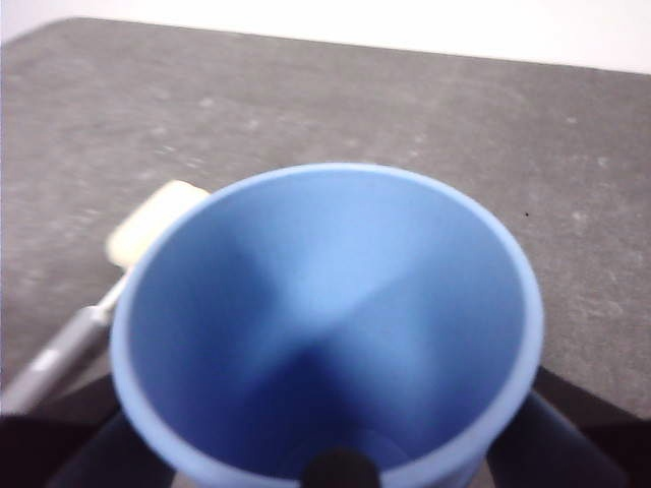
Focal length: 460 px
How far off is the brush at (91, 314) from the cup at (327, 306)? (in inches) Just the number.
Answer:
9.6
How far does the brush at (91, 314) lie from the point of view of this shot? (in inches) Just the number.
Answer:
12.2
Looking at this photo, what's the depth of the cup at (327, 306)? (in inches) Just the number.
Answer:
5.0
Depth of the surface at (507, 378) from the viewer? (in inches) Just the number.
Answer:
2.8
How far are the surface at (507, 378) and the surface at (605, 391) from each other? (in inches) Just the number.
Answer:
9.5
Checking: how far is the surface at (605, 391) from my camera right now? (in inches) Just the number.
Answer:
10.4
